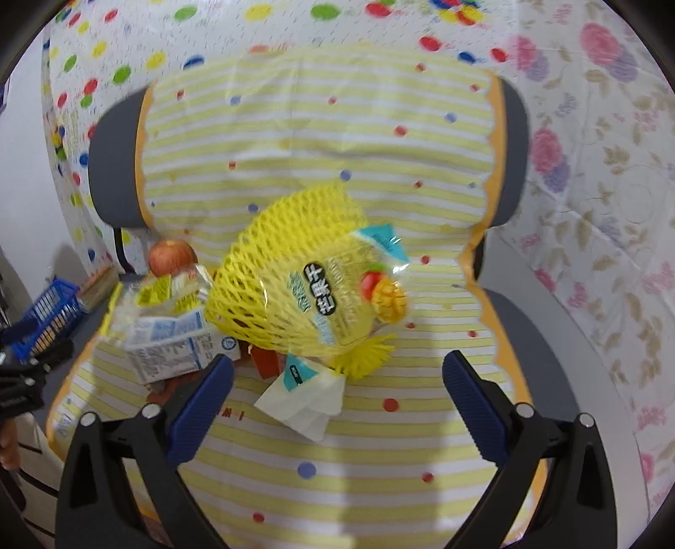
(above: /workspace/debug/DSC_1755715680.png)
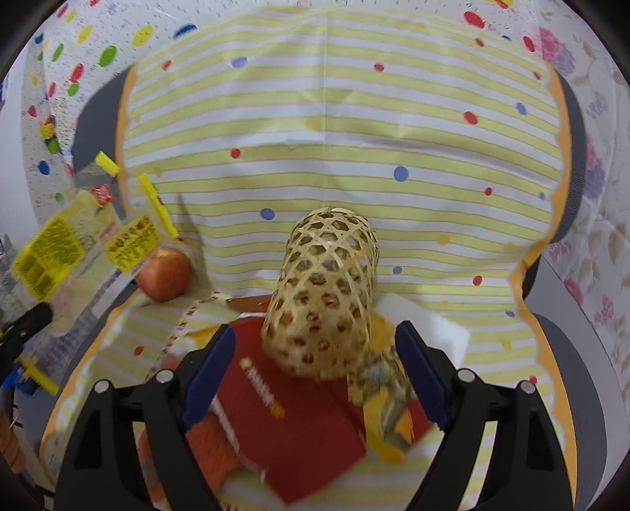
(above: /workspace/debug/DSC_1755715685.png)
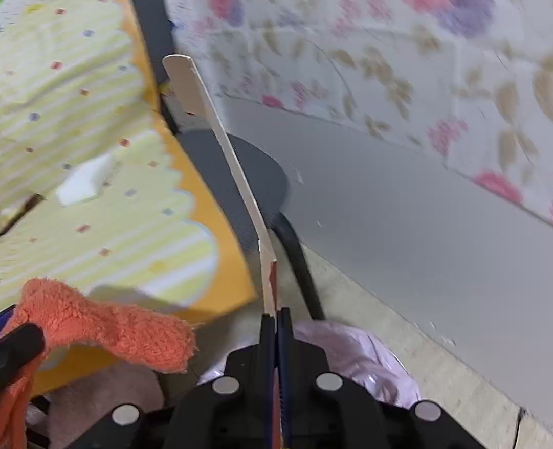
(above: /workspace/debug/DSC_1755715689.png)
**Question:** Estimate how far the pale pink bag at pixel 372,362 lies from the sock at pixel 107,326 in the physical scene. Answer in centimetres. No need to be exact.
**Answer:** Estimated: 32 cm.

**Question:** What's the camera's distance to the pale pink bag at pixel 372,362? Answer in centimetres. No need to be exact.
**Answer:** Roughly 35 cm from the viewpoint.

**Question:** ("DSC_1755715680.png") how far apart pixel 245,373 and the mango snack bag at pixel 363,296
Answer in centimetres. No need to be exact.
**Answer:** roughly 14 cm

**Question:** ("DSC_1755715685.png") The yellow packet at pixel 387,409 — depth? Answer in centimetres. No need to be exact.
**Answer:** Close to 14 cm.

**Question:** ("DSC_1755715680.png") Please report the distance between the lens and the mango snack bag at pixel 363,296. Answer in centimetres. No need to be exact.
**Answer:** Close to 22 cm.

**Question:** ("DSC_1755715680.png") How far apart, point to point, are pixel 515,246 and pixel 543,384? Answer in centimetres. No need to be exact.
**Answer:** They're about 46 cm apart.

